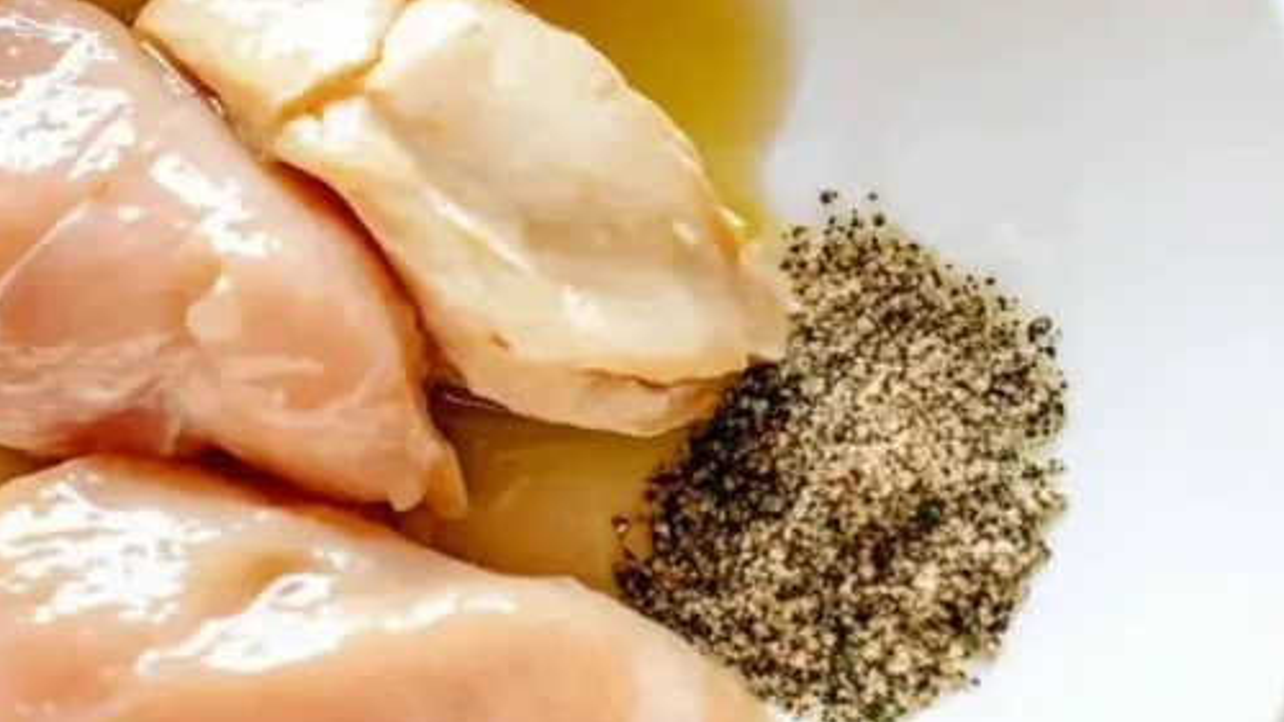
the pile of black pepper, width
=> Around 4.9 cm across.
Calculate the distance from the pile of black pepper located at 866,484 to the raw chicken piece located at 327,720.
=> I get 8.2 cm.
